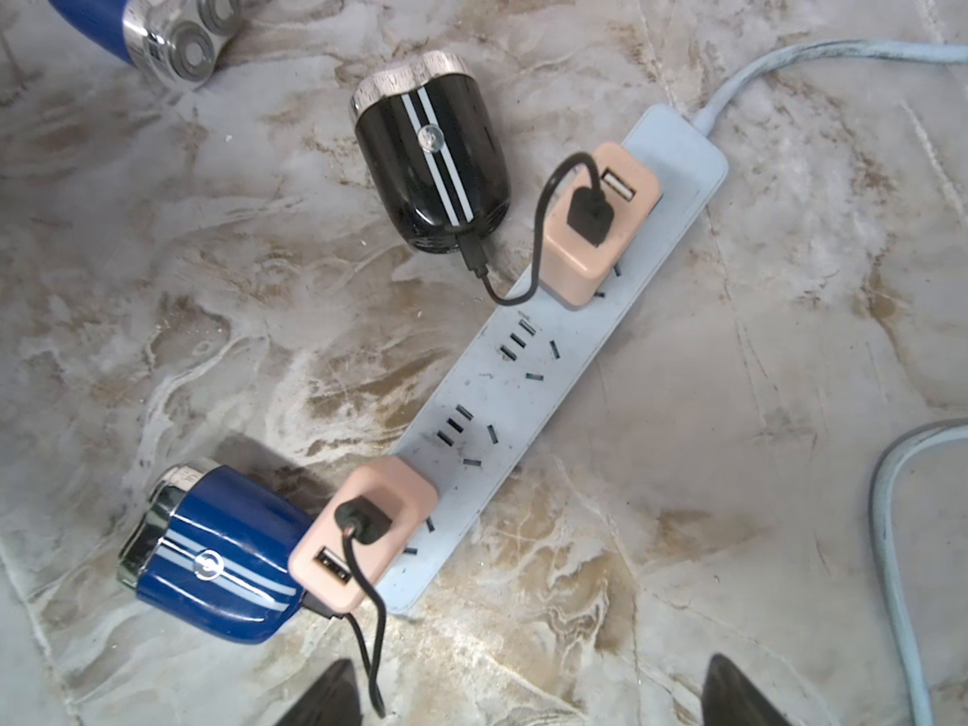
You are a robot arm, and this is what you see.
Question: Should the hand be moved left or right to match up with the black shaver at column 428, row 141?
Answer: Left!

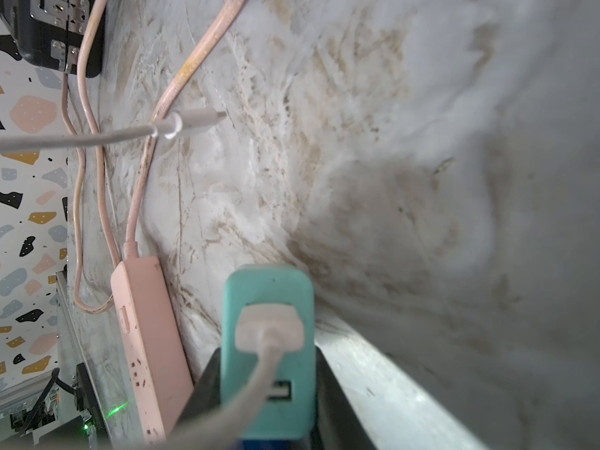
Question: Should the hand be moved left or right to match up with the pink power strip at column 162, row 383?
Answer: Left!

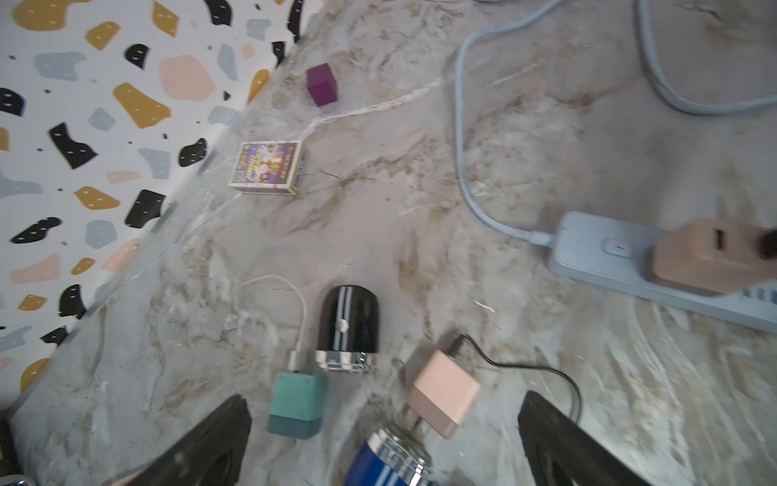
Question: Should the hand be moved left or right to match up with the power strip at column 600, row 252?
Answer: Right!

